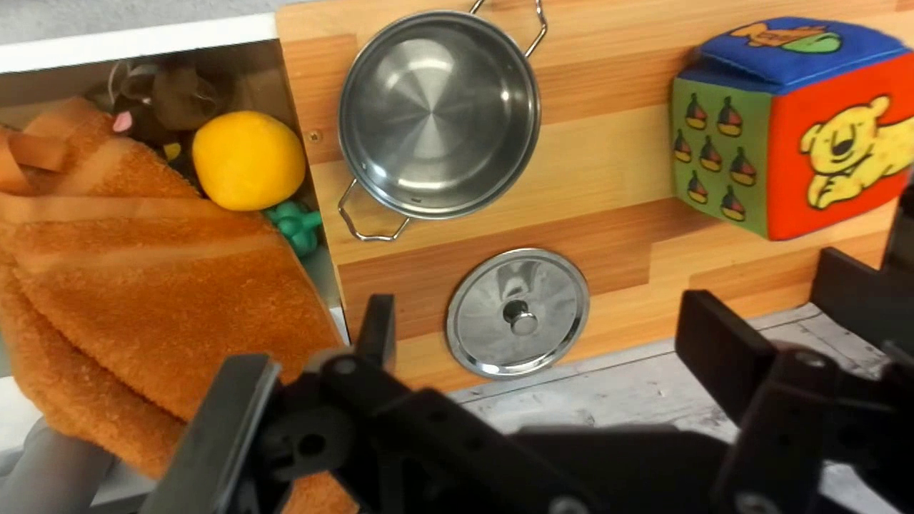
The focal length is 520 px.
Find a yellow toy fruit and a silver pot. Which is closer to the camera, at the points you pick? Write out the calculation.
Yellow toy fruit: pixel (248, 160), depth: about 30.6 cm
Silver pot: pixel (438, 115), depth: about 26.7 cm
Comparison: 26.7 < 30.6
Closer to the camera: silver pot
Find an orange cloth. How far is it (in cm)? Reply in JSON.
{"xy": [142, 306], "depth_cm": 28.3}
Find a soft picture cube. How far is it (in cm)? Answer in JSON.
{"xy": [793, 128], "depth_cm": 23.1}
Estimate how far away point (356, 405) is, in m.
0.101
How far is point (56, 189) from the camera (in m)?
0.268
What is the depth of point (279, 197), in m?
0.324
